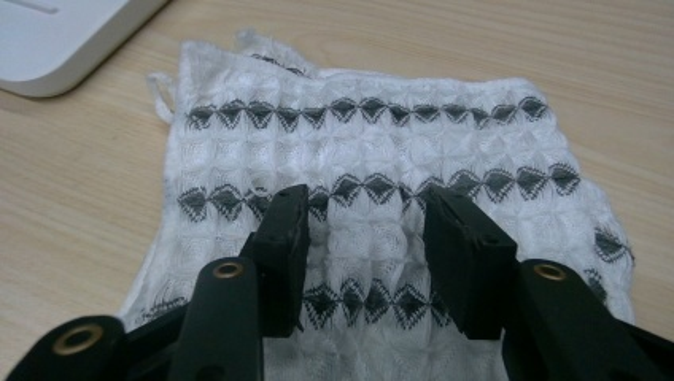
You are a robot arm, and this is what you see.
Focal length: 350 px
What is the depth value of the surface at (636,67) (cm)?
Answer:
about 16.0 cm
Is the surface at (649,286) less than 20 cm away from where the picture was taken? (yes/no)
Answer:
yes
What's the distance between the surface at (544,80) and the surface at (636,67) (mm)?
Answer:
about 47 mm
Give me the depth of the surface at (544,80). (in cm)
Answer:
about 15.5 cm
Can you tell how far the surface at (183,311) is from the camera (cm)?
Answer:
about 6.6 cm
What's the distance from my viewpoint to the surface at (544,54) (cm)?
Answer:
about 16.4 cm
